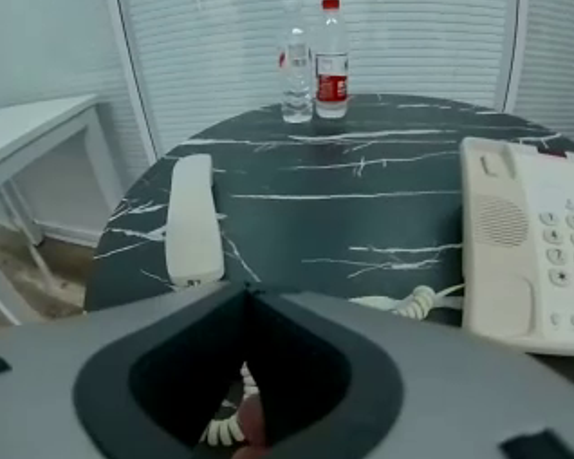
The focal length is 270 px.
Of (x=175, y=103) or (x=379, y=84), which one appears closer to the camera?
(x=379, y=84)

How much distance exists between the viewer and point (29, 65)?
0.584 m

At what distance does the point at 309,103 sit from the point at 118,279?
1.401 feet

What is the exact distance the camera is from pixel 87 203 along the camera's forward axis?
1008mm

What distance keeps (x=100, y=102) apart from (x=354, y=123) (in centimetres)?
79.0

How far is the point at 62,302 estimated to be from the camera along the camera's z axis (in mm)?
956

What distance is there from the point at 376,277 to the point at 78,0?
97.4cm

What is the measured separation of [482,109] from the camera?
522 millimetres

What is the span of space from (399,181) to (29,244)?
5.786ft

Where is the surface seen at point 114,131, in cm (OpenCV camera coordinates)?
(-58.0, -30.5, 75.6)

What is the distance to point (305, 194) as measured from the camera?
32.9cm

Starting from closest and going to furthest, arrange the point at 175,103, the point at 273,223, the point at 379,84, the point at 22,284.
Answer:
the point at 273,223 < the point at 379,84 < the point at 175,103 < the point at 22,284

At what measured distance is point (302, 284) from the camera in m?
0.238

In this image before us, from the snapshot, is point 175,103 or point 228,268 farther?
point 175,103

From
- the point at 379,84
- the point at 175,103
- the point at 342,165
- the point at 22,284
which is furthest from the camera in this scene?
the point at 22,284

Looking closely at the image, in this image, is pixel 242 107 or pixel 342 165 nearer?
pixel 342 165

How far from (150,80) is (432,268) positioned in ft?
2.661

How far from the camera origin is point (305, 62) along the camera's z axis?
0.416 meters

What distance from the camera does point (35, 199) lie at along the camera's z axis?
1.048 meters

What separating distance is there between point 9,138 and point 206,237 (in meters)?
0.600

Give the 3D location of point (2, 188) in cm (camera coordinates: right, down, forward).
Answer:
(-139.2, -9.4, 92.4)

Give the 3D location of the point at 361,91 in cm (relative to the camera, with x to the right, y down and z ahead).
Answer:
(20.9, -35.1, 64.9)

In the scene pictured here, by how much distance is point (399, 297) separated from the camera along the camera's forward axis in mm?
226
